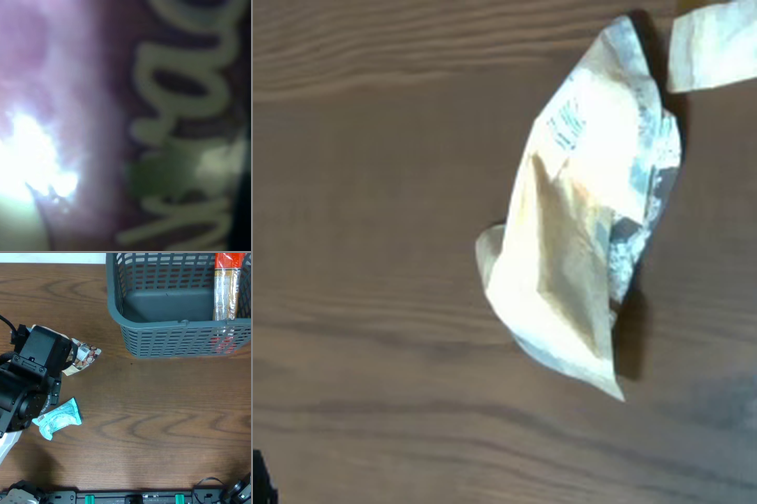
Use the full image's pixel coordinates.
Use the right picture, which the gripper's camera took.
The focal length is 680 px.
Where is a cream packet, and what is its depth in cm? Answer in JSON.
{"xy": [587, 207], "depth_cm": 40.0}
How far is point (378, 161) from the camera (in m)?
0.513
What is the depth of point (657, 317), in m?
0.406
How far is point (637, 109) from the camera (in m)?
0.369
